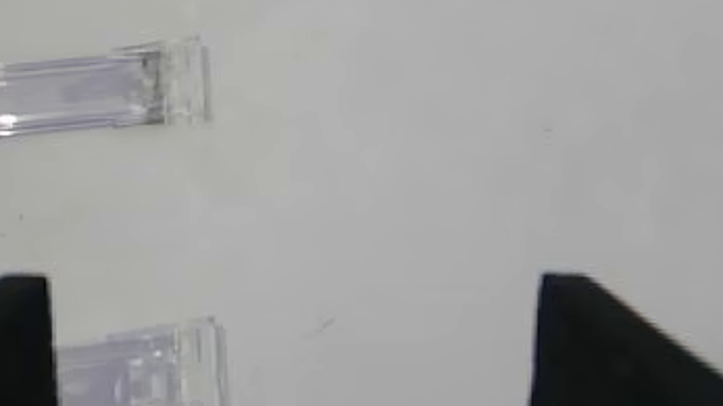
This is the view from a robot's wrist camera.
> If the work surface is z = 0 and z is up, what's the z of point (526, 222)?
0.0 centimeters.
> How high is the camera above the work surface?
31.7 centimeters.
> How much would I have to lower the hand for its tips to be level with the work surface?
20.3 centimeters.
